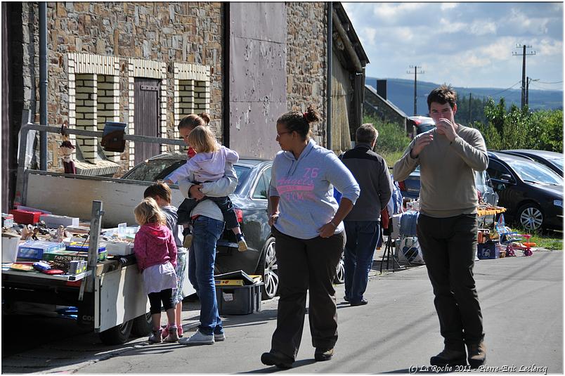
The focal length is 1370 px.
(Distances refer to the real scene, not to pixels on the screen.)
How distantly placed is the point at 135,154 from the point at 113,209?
11.5 metres

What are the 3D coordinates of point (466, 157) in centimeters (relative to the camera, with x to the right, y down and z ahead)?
(126, -21, 942)

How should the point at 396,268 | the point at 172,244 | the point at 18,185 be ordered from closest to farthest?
the point at 172,244, the point at 18,185, the point at 396,268

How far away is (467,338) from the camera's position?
963 cm

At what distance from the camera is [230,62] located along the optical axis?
99.0 ft

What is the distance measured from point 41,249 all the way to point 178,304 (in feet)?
4.47

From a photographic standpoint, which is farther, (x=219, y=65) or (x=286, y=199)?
(x=219, y=65)

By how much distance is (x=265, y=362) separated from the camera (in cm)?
984

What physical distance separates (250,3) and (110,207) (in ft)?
60.1

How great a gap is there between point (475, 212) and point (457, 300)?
64 cm

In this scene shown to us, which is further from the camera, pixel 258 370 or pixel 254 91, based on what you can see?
pixel 254 91

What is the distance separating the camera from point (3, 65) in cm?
1955

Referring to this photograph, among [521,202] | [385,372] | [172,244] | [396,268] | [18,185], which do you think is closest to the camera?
[385,372]

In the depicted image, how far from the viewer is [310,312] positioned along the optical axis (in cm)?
1035

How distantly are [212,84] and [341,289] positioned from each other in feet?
44.4

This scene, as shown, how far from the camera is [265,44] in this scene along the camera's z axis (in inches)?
1309

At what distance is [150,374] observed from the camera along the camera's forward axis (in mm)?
9858

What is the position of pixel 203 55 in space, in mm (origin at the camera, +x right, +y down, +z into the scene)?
(-1655, -2781, 28677)

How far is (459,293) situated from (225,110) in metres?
21.1

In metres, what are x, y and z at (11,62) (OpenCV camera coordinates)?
(-3.92, -1.82, 19.83)

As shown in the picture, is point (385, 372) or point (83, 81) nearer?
point (385, 372)

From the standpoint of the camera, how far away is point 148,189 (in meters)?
11.9

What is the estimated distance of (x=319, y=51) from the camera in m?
38.7
